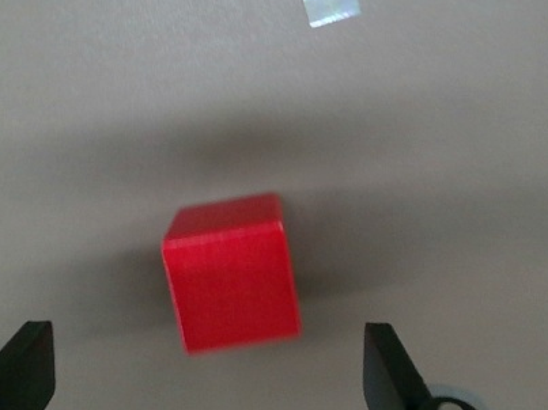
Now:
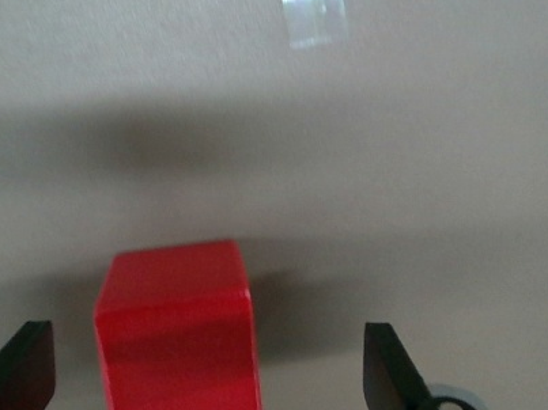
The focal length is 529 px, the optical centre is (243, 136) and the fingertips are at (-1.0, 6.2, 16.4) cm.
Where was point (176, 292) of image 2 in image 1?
[225, 228]
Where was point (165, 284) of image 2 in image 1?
[216, 224]
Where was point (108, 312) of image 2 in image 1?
[172, 246]
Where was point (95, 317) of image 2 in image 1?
[163, 250]
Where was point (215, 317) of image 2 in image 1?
[256, 246]
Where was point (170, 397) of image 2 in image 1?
[224, 309]
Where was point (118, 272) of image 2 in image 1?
[180, 218]
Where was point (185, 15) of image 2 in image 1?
[220, 8]
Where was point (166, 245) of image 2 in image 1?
[220, 198]
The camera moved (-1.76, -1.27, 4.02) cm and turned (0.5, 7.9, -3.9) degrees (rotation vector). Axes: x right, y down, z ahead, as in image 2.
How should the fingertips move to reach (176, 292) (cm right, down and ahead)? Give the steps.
Match in image 1: (225, 228)
Lens distortion: small
Corrected for the turn = (225, 228) rotated by (-0.5, -7.9, 3.9) degrees = (145, 230)
Disparity in y = 230 - 292 = -62 px
Pixels from centre = 230 - 136 = 94 px
Depth = (focal length * move down - pixels from centre * move ahead) / disparity = (529 * (-1.27) - 94 * 4.02) / (-62) = (-671.83 - 377.88) / (-62) = -1049.71 / (-62) = 16.9 cm
Right of the camera = (x - centre x) * depth / focal length = (176 - 243) * 16.9 / 529 = -2.1 cm
Down from the camera = (y - centre y) * depth / focal length = (292 - 136) * 16.9 / 529 = 5.0 cm
From the fingertips = (right, down, depth) - fingertips = (-2.1, 5.0, 16.9) - (-1.0, 6.2, 16.4) = (-1.1, -1.2, 0.5) cm
Would the fingertips close on that exact spot? maybe
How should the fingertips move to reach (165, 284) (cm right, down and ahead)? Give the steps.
Match in image 1: (216, 224)
Lens distortion: small
Corrected for the turn = (216, 224) rotated by (-0.5, -7.9, 3.9) degrees = (136, 226)
Disparity in y = 226 - 284 = -58 px
Pixels from centre = 226 - 136 = 90 px
Depth = (focal length * move down - pixels from centre * move ahead) / disparity = (529 * (-1.27) - 90 * 4.02) / (-58) = (-671.83 - 361.8) / (-58) = -1033.63 / (-58) = 17.8 cm
Right of the camera = (x - centre x) * depth / focal length = (165 - 243) * 17.8 / 529 = -2.6 cm
Down from the camera = (y - centre y) * depth / focal length = (284 - 136) * 17.8 / 529 = 5.0 cm
From the fingertips = (right, down, depth) - fingertips = (-2.6, 5.0, 17.8) - (-1.0, 6.2, 16.4) = (-1.6, -1.2, 1.4) cm
Would the fingertips close on that exact spot? maybe
